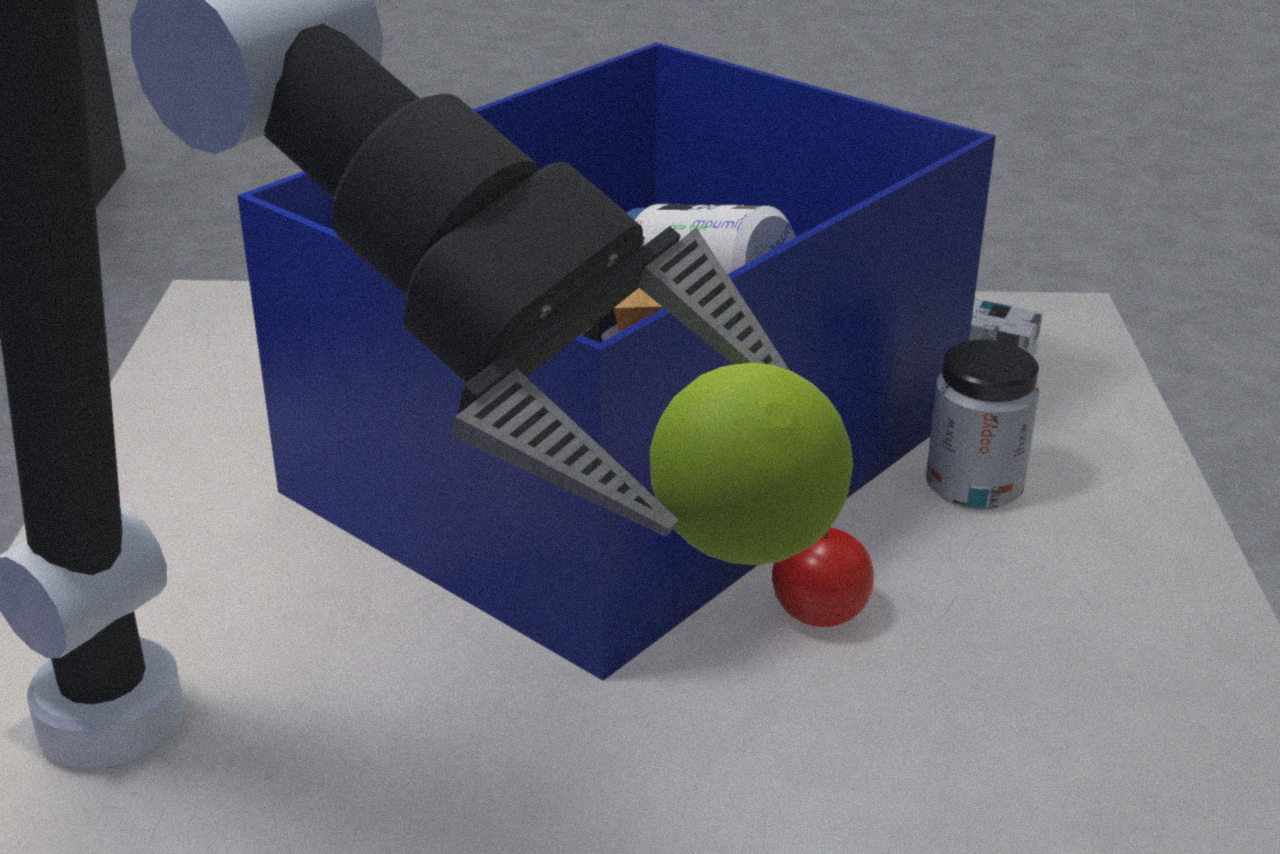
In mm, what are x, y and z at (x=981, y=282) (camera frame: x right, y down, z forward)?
(647, -274, 2994)

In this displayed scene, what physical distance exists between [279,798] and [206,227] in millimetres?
2516

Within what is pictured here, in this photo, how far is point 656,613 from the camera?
37.06 inches

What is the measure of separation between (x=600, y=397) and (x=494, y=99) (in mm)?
3125

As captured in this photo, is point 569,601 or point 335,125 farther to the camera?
point 569,601

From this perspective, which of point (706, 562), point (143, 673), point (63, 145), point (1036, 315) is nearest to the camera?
point (63, 145)

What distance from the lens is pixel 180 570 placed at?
1.010m

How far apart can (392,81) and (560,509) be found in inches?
14.64

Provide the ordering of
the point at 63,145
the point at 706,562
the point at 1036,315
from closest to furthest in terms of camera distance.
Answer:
the point at 63,145, the point at 706,562, the point at 1036,315

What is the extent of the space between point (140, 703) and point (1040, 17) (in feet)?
13.265

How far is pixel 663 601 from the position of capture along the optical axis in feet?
3.093

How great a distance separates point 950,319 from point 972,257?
0.150ft

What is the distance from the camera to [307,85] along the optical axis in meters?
0.543

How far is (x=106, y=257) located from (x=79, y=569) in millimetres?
2416

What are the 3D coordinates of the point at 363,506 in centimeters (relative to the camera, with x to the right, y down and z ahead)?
(-17.9, 5.1, 102.0)

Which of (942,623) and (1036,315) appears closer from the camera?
(942,623)

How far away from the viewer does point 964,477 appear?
105.7 cm

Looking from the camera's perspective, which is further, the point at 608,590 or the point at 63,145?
the point at 608,590

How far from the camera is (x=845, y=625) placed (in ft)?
3.172

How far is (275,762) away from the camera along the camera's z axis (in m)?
0.862

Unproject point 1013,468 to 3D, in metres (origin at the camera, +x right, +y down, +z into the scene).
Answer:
(0.249, 0.028, 1.055)

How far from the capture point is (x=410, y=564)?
1010mm

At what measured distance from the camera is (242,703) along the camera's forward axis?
35.55 inches
